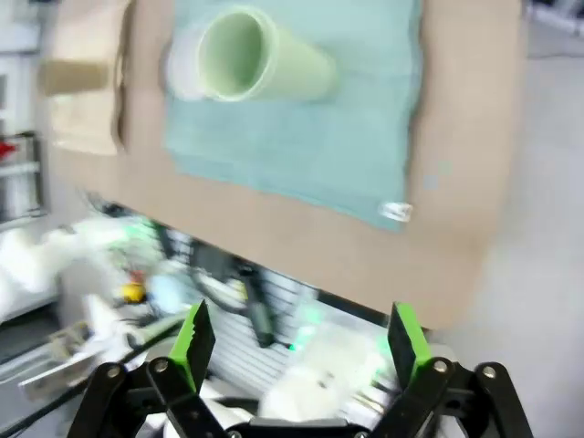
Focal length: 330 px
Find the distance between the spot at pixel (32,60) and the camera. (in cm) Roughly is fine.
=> ~264 cm.
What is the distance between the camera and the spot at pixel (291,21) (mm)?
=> ~380 mm.
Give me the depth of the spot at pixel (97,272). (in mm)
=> ~2733 mm.
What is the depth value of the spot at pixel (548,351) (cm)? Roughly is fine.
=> ~95 cm.
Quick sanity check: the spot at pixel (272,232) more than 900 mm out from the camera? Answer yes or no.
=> No.
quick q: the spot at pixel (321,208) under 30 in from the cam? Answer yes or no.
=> Yes.
